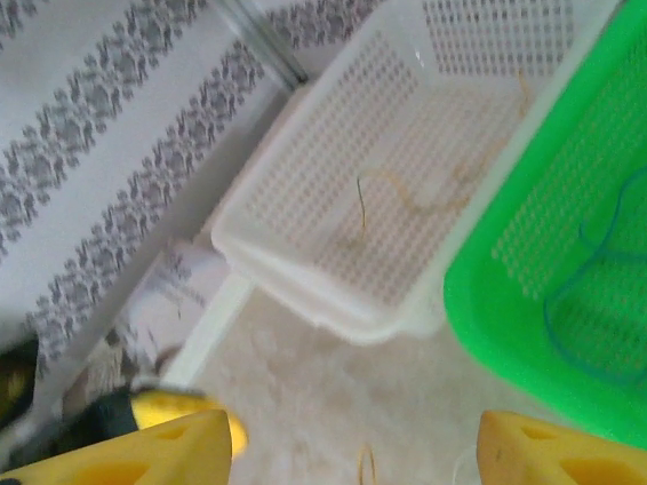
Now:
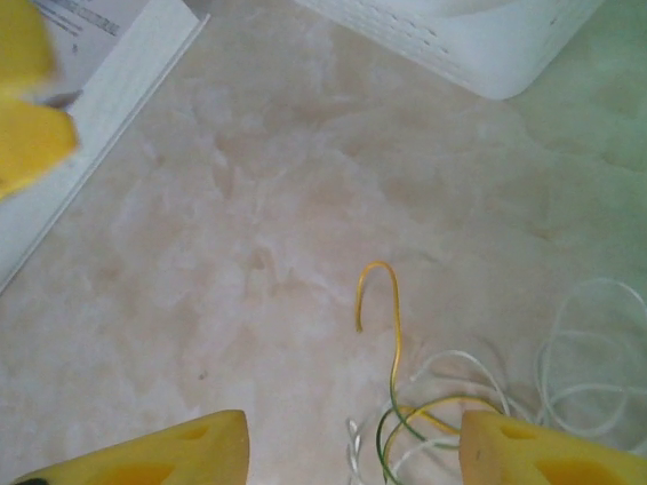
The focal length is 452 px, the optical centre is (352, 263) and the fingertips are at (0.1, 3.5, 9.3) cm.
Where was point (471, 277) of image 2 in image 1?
[422, 450]
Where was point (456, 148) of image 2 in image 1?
[408, 365]
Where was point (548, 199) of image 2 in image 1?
[459, 395]
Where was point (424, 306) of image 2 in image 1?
[397, 472]
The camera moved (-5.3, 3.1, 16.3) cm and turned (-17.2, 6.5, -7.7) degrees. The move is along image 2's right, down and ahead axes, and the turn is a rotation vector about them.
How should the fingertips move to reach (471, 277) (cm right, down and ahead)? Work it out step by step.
Match in image 1: (422, 450)
Lens distortion: small
Without the rotation = (422, 450) rotated by (17.2, -6.5, 7.7) degrees = (352, 308)
Shift in x = 352 - 471 = -119 px
Pixels from centre = 352 - 352 = 0 px
Depth = (focal length · move right - pixels from centre · move ahead) / shift = (452 · (-5.3) - 0 · 16.3) / (-119) = (-2395.6 - 0) / (-119) = -2395.6 / (-119) = 20.1 cm
Right of the camera = (x - centre x) · depth / focal length = (471 - 352) · 20.1 / 452 = 5.3 cm
Down from the camera = (y - centre y) · depth / focal length = (277 - 263) · 20.1 / 452 = 0.6 cm
Offset = (right, down, depth) - fingertips = (5.3, 0.6, 20.1) - (0.1, 3.5, 9.3) = (5.2, -2.9, 10.8) cm
Between the fingers? no
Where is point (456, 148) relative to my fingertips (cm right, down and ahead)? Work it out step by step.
Match in image 1: (408, 365)
Lens distortion: small
Without the rotation = (408, 365) rotated by (17.2, -6.5, 7.7) degrees = (351, 231)
Shift in x = 351 - 456 = -105 px
Pixels from centre = 351 - 352 = -1 px
Depth = (focal length · move right - pixels from centre · move ahead) / shift = (452 · (-5.3) - (-1) · 16.3) / (-105) = (-2395.6 - (-16.3)) / (-105) = -2379.3 / (-105) = 22.7 cm
Right of the camera = (x - centre x) · depth / focal length = (456 - 352) · 22.7 / 452 = 5.2 cm
Down from the camera = (y - centre y) · depth / focal length = (148 - 263) · 22.7 / 452 = -5.8 cm
Offset = (right, down, depth) - fingertips = (5.2, -5.8, 22.7) - (0.1, 3.5, 9.3) = (5.1, -9.3, 13.4) cm
Between the fingers? no
